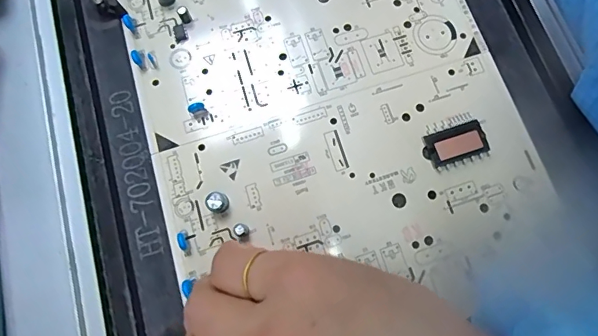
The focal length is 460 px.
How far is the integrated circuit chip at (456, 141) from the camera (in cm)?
26.0
